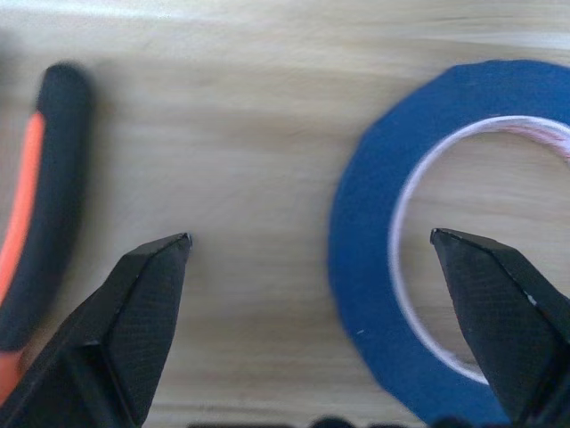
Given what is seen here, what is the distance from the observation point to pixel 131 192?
0.107 meters

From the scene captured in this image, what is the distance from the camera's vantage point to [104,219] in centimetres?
10.5

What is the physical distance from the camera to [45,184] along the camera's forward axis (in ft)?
0.312

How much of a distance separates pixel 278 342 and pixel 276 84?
81 millimetres

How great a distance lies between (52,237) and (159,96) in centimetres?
5.2

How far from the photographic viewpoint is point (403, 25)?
118mm

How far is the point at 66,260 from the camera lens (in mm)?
99

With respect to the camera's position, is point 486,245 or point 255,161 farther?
point 255,161

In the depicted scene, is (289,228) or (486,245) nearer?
(486,245)

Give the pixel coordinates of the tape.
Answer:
(419, 284)

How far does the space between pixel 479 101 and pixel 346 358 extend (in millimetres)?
93

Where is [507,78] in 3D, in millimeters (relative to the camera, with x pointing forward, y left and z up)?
(118, -76, 46)

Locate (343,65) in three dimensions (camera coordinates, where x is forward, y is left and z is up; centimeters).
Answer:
(11.6, -2.1, 4.9)

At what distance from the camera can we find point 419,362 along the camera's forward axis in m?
0.105

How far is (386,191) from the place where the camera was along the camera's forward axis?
110 mm

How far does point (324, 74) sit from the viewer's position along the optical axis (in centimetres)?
11.5

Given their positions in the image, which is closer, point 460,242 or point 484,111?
point 460,242
